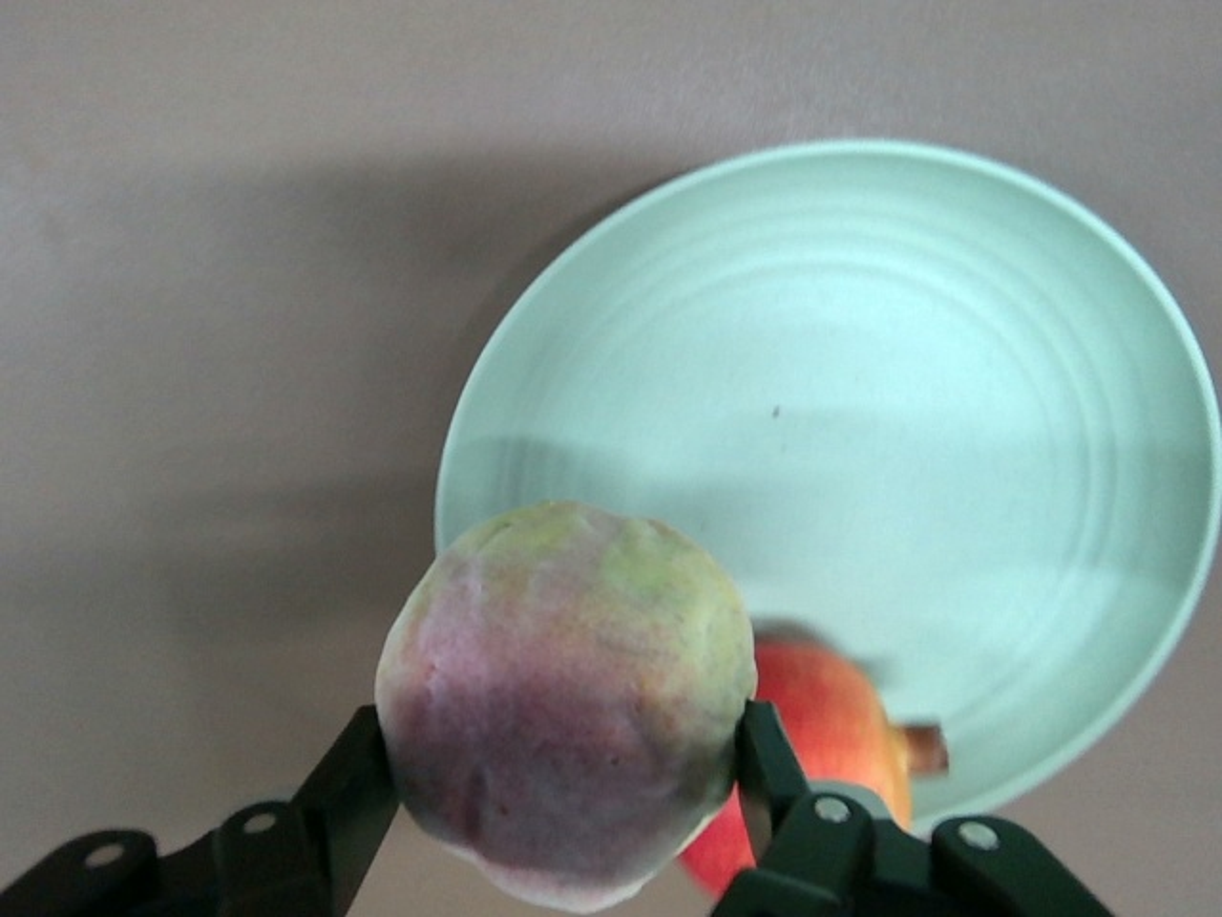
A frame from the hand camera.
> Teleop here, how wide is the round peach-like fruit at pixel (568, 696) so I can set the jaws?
Approximately 2.7 in
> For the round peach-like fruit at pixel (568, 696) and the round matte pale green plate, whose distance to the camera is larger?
The round matte pale green plate
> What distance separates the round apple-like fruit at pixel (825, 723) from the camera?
Approximately 8.0 in
